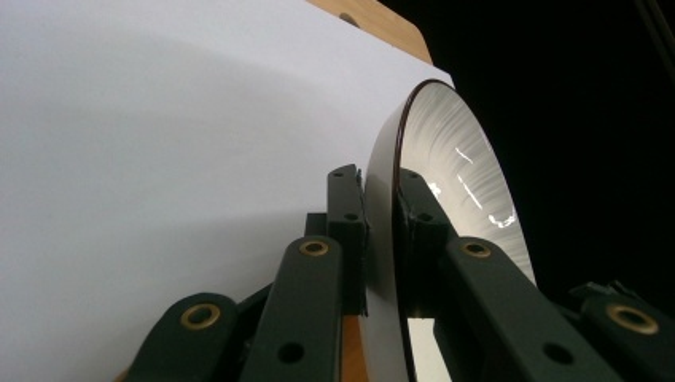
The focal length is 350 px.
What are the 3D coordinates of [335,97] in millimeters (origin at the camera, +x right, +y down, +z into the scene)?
(-2, -82, 302)

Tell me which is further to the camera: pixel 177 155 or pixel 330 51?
pixel 330 51

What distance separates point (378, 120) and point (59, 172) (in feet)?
0.884

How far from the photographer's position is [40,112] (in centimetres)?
13.5

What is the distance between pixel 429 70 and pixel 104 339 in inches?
19.65

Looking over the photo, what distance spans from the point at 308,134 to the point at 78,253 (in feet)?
0.532

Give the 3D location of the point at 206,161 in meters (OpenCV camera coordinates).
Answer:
(-0.070, -0.016, 0.184)

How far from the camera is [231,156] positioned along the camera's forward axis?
0.197 m

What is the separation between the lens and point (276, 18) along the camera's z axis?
10.74 inches

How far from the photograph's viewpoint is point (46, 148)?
5.23 inches

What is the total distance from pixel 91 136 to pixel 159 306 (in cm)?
7.8

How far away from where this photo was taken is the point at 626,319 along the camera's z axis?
0.057m

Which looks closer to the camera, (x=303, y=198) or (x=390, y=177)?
(x=390, y=177)

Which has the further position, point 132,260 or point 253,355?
point 132,260

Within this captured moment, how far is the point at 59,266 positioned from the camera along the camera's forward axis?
0.409 feet

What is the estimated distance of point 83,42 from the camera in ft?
0.511

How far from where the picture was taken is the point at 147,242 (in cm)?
14.9

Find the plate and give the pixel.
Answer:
(457, 167)
